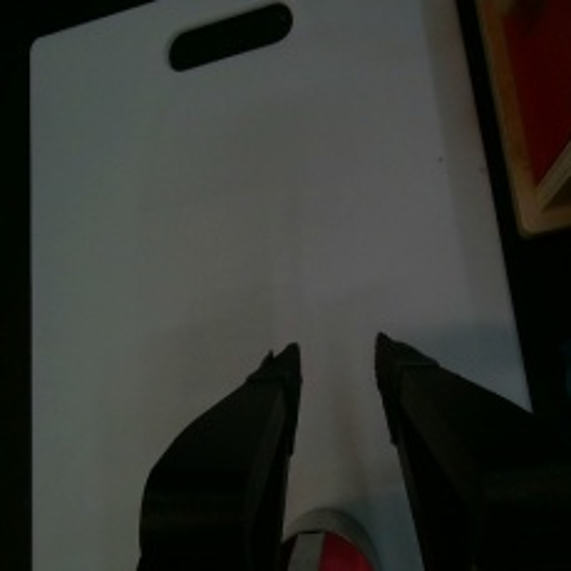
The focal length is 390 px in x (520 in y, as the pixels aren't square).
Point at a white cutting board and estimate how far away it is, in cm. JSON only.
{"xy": [323, 187], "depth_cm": 21.3}
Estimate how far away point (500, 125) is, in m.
0.202
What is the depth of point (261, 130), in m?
0.222
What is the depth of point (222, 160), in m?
0.223
